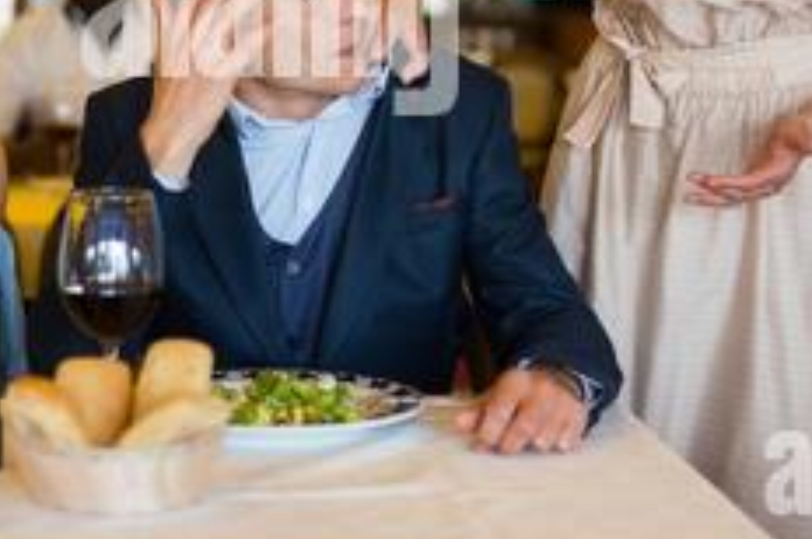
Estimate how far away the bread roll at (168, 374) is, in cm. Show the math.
Endpoints: (134, 419), (208, 347)
Actual size: about 8.4 cm
Size in the image = sqrt((208 - 134)^2 + (419 - 347)^2) = 103 px
Focal length: about 2140 px
Depth = focal length * actual size / size in the image = 2140 * 8.4 / 103 = 174.5 cm
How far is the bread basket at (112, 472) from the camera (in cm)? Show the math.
Endpoints: (5, 469), (219, 472)
Actual size: about 16.4 cm
Size in the image = sqrt((219 - 5)^2 + (472 - 469)^2) = 214 px
Depth = focal length * actual size / size in the image = 2140 * 16.4 / 214 = 164.0 cm
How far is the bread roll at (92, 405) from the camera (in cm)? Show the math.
Endpoints: (98, 356), (98, 446)
Actual size: about 7.3 cm
Size in the image = 446 - 356 = 90 px
Depth = focal length * actual size / size in the image = 2140 * 7.3 / 90 = 173.6 cm
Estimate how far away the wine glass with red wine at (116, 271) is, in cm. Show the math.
Endpoints: (109, 186), (109, 356)
Actual size: about 15.1 cm
Size in the image = 356 - 186 = 170 px
Depth = focal length * actual size / size in the image = 2140 * 15.1 / 170 = 190.1 cm
